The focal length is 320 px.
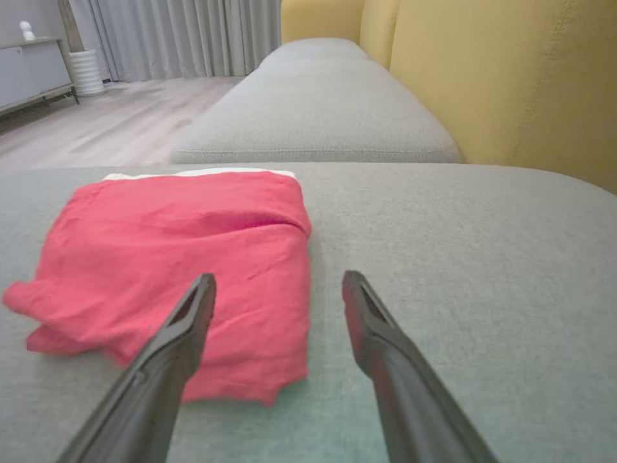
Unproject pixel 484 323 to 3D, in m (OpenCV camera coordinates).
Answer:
(0.107, 0.057, 0.200)

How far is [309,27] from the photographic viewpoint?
2488mm

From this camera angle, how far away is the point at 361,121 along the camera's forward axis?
63.7 cm

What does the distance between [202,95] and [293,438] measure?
2932mm

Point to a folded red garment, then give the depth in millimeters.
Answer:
[184, 258], 169 millimeters

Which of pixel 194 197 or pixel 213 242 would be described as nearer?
pixel 213 242

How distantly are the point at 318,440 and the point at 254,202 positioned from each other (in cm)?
14.3

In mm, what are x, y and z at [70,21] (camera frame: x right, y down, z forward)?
(-2053, -1830, 2599)

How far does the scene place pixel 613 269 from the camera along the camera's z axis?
251 millimetres

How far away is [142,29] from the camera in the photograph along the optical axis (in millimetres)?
3237

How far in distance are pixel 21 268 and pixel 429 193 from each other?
0.371 metres

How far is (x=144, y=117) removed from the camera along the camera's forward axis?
7.019 ft

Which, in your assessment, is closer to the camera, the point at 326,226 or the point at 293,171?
the point at 326,226

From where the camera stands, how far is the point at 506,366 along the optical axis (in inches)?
6.98

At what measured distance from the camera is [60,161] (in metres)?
1.504

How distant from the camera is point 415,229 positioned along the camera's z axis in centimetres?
28.0

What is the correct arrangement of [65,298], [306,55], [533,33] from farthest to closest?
1. [306,55]
2. [533,33]
3. [65,298]

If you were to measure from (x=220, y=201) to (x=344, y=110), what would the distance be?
529mm
